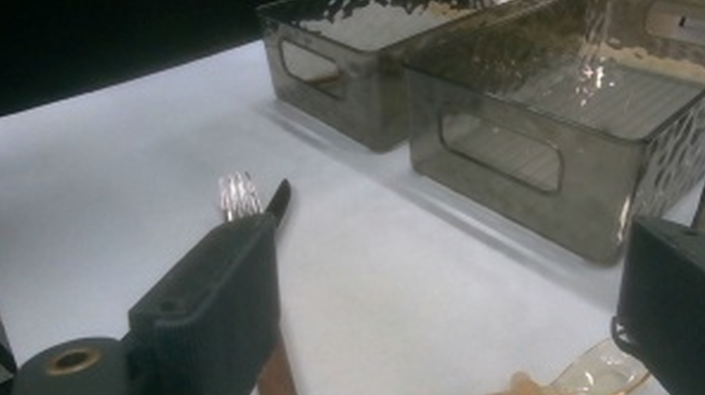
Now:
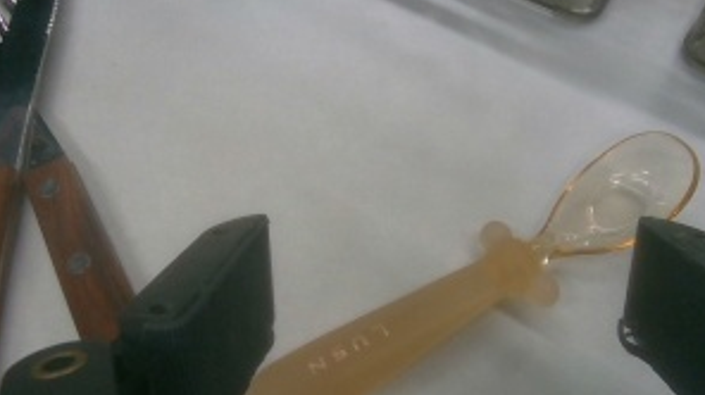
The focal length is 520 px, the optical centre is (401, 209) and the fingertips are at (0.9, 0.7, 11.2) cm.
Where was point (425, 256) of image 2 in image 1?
[475, 386]
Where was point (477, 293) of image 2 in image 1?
out of view
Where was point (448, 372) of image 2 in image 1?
out of view
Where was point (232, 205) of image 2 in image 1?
[360, 339]
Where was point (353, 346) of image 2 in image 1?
out of view
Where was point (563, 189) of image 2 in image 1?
[571, 360]
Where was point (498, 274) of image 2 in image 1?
out of view
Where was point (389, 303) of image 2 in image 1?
out of view
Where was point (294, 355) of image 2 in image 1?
out of view
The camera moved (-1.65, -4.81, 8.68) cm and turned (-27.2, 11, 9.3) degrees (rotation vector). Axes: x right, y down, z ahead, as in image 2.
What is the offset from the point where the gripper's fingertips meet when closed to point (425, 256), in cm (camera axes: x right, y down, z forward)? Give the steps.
Match in image 1: (475, 386)
Lens distortion: small
Without the rotation = (475, 386) rotated by (27.2, -11, -9.3) degrees = (379, 127)
Parallax in y = 127 − 256 = -129 px
Pixels from centre = 127 − 209 = -82 px
Depth = (focal length × move down − pixels from centre × move ahead) ÷ parallax = (520 × (-4.81) − (-82) × 8.68) ÷ (-129) = (-2501.2 − (-711.76)) ÷ (-129) = -1789.44 ÷ (-129) = 13.9 cm
Right of the camera = (x − centre x) × depth ÷ focal length = (425 − 401) × 13.9 ÷ 520 = 0.6 cm
Down from the camera = (y − centre y) × depth ÷ focal length = (256 − 209) × 13.9 ÷ 520 = 1.3 cm
From the fingertips = (right, down, depth) − fingertips = (0.6, 1.3, 13.9) − (0.9, 0.7, 11.2) = (-0.3, 0.6, 2.7) cm
Is that point where the fingertips would close? no
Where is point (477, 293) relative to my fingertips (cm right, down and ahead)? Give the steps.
Match in image 1: out of view, so can't triangulate
Depth ≈ 13.0 cm
Right of the camera = (x − centre x) × depth ÷ focal length = (477 − 401) × 13.0 ÷ 520 = 1.9 cm
Down from the camera = (y − centre y) × depth ÷ focal length = (293 − 209) × 13.0 ÷ 520 = 2.1 cm
From the fingertips = (right, down, depth) − fingertips = (1.9, 2.1, 13.0) − (0.9, 0.7, 11.2) = (1.0, 1.4, 1.8) cm
Is that point where the fingertips would close? no
